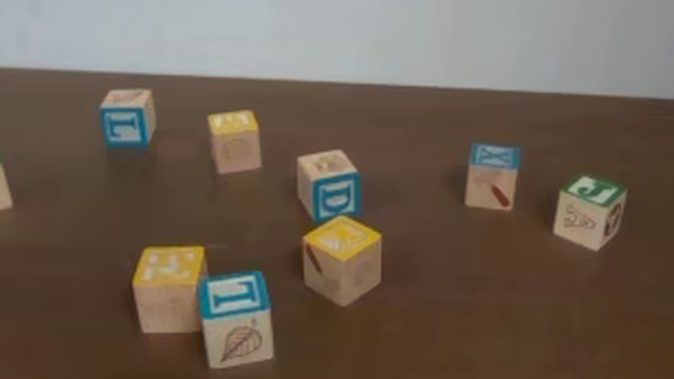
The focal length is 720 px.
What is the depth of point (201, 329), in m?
0.354
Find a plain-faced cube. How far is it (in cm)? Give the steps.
Position in the image: (238, 340)
Endpoints: (231, 274), (240, 364)
Apparent size = √((240 − 231)² + (364 − 274)²) = 90 px
True size ≈ 4.2 cm
Depth = focal length × true size / apparent size = 720 × 4.2 / 90 = 33.6 cm
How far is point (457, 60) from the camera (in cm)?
61.7
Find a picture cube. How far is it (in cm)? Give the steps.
Position in the image: (342, 243)
Endpoints: (341, 217), (341, 305)
Apparent size = 305 − 217 = 88 px
True size ≈ 4.6 cm
Depth = focal length × true size / apparent size = 720 × 4.6 / 88 = 37.6 cm
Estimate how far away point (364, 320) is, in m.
0.365
